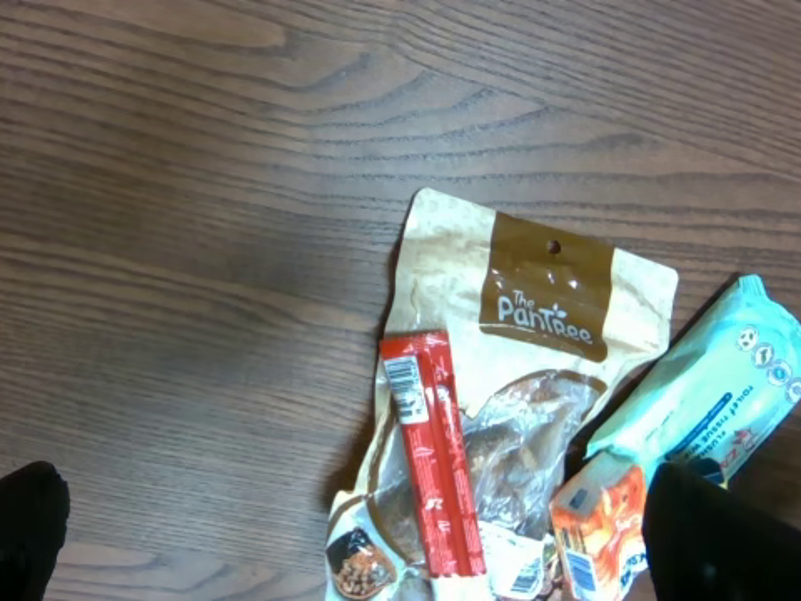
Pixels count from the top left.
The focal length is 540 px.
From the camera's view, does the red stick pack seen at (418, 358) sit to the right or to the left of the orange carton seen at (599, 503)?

Left

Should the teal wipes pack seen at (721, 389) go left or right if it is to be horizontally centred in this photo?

Left

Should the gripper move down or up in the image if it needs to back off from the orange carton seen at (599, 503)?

Up

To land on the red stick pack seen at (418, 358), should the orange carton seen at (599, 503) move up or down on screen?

Up

